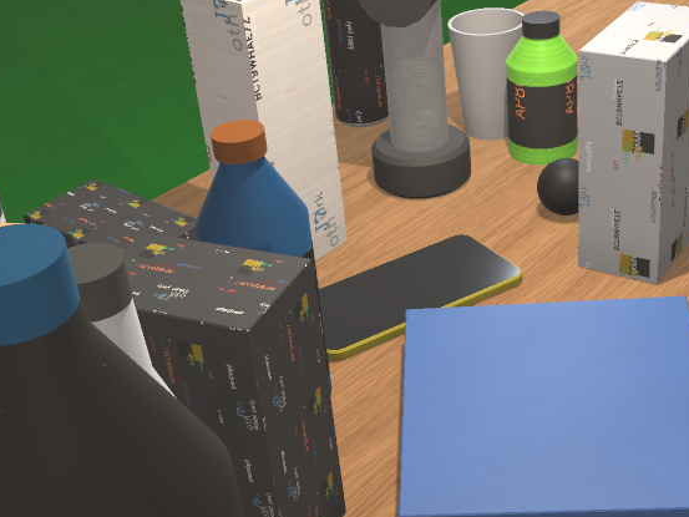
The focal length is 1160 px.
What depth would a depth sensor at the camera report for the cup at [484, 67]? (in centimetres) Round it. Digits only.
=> 98
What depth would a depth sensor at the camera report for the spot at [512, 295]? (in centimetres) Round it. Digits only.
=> 80
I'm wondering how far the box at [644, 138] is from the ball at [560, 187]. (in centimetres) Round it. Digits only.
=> 12
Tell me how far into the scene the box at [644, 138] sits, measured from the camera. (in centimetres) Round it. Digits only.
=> 75
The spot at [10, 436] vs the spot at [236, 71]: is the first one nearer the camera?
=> yes
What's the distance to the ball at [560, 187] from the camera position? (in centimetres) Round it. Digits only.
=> 86
